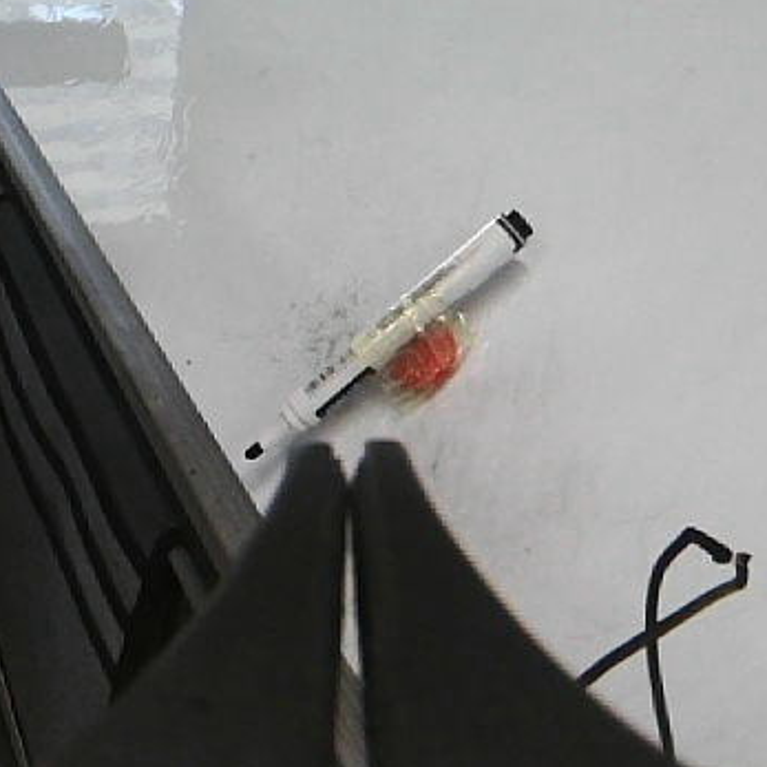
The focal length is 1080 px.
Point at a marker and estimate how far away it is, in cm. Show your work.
Pixel: (476, 259)
Edge pixels: (285, 423), (524, 220)
Size in pixels = √((524 - 285)² + (423 - 220)²) = 314 px
Physical size ≈ 12.4 cm
Distance = focal length × physical size / size in pixels = 1080 × 12.4 / 314 = 42.6 cm
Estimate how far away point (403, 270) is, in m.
0.450
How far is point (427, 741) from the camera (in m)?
0.067
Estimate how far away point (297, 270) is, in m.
0.482
